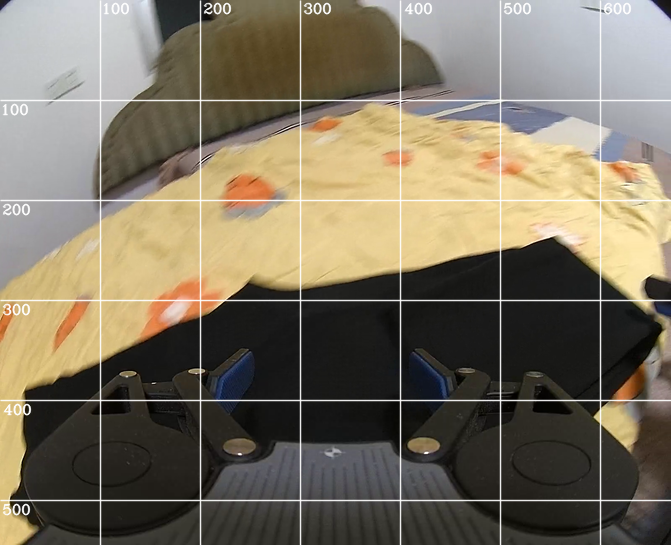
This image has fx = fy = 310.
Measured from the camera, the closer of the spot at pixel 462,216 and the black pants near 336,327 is the black pants near 336,327.
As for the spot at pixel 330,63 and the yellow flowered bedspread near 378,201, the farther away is the spot at pixel 330,63.
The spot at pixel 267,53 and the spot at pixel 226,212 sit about 115cm from each other.
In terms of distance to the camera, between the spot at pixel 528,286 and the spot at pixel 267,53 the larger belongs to the spot at pixel 267,53.
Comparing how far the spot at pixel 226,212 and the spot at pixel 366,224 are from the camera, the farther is the spot at pixel 226,212.
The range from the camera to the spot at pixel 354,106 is 132cm.
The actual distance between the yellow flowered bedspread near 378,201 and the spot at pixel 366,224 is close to 6cm.
